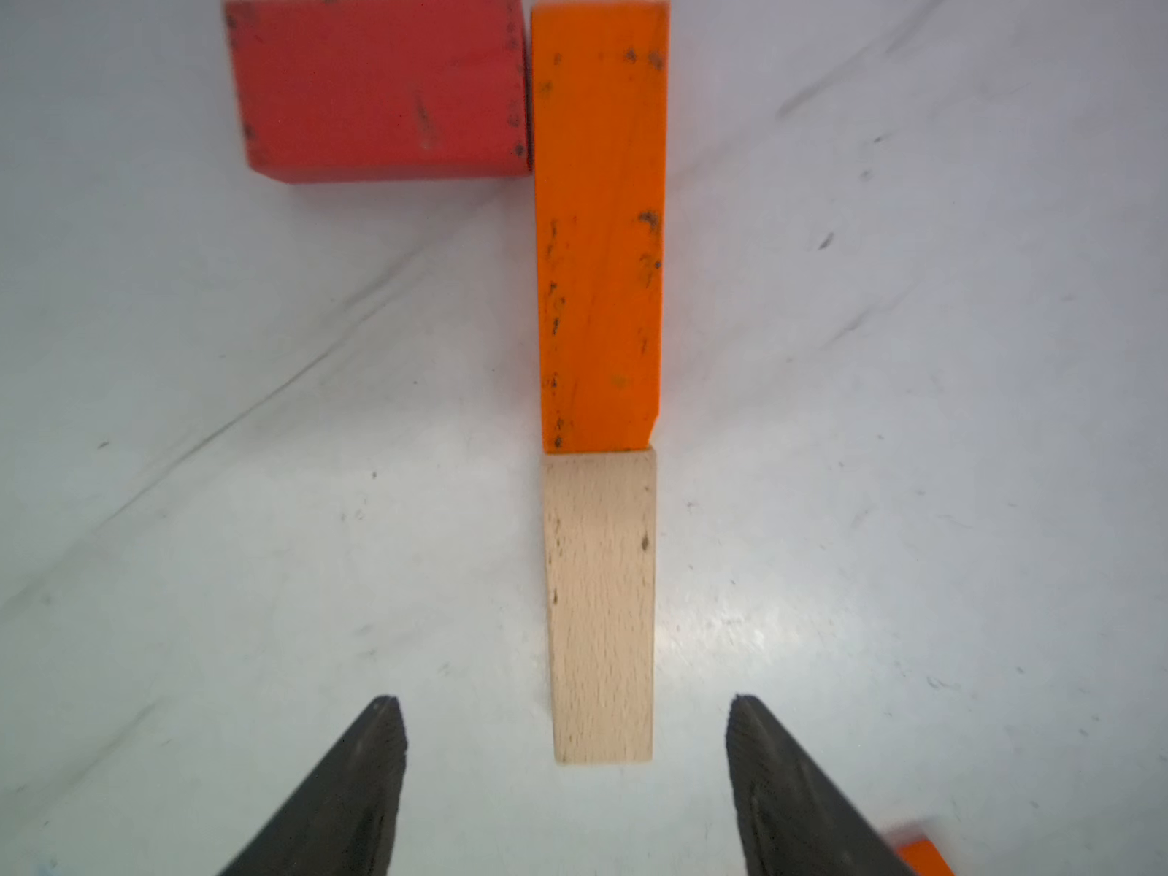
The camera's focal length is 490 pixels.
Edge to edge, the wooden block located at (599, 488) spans 0.027 metres.
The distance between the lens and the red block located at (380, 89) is 0.096 metres.
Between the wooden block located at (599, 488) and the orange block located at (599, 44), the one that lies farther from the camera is the wooden block.
